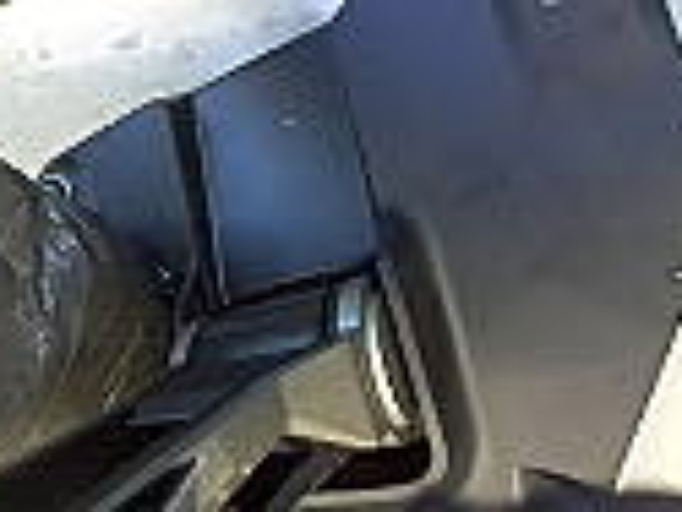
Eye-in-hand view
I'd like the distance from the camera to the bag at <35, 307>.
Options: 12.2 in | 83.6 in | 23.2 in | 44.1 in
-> 12.2 in
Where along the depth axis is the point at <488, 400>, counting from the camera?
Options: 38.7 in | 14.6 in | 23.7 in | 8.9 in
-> 14.6 in
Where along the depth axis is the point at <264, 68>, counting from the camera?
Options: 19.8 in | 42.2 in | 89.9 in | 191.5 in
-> 19.8 in
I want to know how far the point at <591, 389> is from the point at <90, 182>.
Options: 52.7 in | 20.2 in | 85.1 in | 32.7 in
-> 20.2 in
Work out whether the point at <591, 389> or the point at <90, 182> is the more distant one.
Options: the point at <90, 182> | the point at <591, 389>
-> the point at <90, 182>
